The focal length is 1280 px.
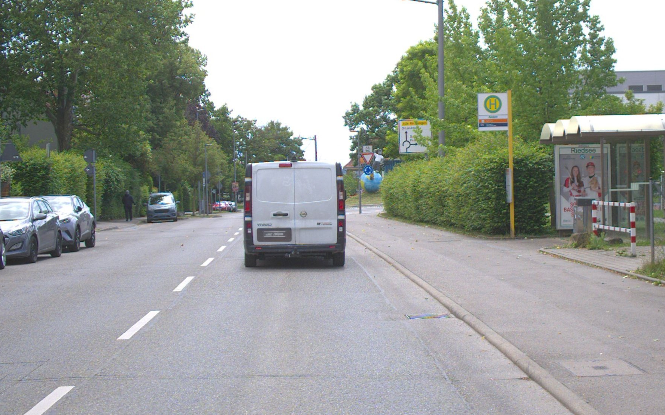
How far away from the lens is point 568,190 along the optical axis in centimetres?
3046

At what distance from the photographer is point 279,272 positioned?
2206 cm

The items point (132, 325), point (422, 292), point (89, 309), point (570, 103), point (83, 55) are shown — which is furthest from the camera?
point (83, 55)

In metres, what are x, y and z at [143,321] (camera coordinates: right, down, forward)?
(-2.12, 1.27, 14.39)

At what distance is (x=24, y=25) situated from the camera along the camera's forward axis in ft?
255

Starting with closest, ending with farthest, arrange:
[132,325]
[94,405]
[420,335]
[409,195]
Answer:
[94,405] → [420,335] → [132,325] → [409,195]

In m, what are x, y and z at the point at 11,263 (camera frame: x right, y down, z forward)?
(-6.54, 1.13, 26.13)

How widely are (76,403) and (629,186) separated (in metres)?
23.4

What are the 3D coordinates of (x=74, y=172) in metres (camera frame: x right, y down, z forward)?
(-10.85, -1.46, 53.86)

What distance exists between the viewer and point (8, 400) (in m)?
9.14

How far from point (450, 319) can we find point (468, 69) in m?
38.3

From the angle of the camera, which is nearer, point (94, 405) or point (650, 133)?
point (94, 405)

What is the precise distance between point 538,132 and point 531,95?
3.53ft

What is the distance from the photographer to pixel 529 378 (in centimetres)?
1009

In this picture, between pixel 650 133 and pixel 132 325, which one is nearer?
pixel 132 325

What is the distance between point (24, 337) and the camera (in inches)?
520

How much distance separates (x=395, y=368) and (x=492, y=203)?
21.8 m

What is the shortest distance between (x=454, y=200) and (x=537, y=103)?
5979 millimetres

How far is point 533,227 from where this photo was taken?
31.6 m

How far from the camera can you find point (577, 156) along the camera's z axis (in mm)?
30525

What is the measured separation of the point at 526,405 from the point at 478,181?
81.9ft

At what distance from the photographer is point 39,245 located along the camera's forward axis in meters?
27.9
